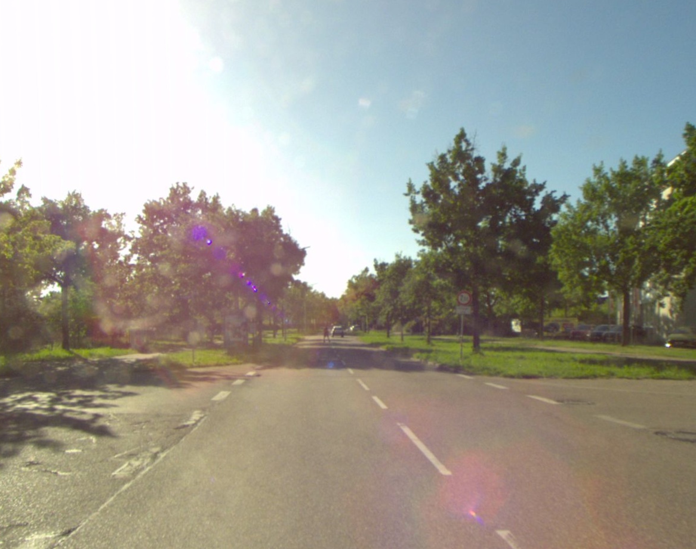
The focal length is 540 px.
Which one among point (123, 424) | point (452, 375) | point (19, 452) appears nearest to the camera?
point (19, 452)

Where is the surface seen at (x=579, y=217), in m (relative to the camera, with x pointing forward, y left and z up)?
(34.94, -13.79, 3.26)

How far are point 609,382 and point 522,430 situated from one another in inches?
362

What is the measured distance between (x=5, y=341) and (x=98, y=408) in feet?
73.5

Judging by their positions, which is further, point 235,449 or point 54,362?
point 54,362

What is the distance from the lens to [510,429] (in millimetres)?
8813

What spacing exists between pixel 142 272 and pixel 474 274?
3016 centimetres

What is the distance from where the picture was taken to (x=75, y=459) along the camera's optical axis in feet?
21.5

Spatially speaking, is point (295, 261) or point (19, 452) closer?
point (19, 452)

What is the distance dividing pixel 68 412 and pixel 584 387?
44.1ft

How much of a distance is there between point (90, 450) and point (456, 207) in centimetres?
2113

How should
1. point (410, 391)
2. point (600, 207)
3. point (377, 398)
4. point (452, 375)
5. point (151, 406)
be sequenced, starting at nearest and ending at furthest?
1. point (151, 406)
2. point (377, 398)
3. point (410, 391)
4. point (452, 375)
5. point (600, 207)

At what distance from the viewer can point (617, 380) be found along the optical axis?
55.2ft

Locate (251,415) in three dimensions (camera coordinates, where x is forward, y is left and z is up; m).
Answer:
(9.93, 1.88, -2.67)

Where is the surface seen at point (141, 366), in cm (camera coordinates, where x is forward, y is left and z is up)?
(2078, 832, -371)

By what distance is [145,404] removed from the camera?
36.5 feet

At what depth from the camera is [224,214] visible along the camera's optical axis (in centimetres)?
3214

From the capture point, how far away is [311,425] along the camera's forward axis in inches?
354

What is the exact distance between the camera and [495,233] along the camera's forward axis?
24815 mm

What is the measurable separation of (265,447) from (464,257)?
79.9 ft

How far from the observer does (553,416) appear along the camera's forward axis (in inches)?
407

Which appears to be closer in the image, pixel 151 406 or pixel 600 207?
pixel 151 406

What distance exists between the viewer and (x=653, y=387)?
15.6 meters
